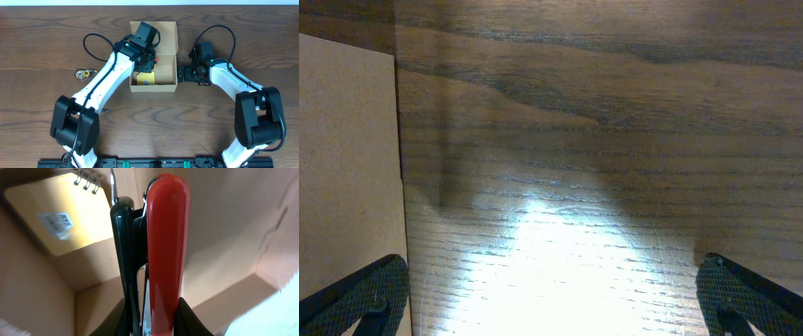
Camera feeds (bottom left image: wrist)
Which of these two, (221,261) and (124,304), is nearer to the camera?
(124,304)

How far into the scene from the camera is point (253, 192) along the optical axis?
0.414 feet

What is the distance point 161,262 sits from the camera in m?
0.065

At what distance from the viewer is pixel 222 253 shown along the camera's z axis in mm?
157

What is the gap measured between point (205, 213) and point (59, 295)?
193mm

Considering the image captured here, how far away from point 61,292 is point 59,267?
0.108ft

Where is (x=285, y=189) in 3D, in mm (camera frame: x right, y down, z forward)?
(127, -60, 142)

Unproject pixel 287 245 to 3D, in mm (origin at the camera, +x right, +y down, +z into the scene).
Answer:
(159, -8, 175)

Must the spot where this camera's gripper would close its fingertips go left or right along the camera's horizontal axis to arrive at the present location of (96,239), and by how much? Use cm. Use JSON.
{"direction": "left", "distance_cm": 6.6}

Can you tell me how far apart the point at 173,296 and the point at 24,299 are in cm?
13.1

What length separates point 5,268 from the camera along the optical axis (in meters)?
0.118

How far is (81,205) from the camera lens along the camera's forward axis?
0.156 meters

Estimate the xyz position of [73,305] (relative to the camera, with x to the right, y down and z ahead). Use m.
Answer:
(-0.111, 0.077, 0.218)

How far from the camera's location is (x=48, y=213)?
0.149 meters

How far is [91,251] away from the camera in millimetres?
207

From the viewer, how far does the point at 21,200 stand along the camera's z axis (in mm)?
136

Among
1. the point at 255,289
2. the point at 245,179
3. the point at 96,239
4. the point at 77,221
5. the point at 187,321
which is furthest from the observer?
the point at 255,289

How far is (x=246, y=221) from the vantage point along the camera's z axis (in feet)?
0.473

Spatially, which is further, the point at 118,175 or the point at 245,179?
the point at 118,175

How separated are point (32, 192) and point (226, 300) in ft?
0.823

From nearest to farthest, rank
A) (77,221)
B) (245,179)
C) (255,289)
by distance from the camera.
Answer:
1. (245,179)
2. (77,221)
3. (255,289)

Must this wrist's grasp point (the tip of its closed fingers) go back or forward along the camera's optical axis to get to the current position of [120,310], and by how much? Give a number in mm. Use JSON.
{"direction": "back", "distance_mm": 21}

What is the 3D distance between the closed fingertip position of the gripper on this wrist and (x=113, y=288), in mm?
157

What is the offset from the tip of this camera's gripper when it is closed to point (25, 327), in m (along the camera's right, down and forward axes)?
(-0.099, 0.026, 0.024)

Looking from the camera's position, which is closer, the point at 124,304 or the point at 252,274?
the point at 124,304

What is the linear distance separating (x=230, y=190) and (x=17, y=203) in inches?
7.17

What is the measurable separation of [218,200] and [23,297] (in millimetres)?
177
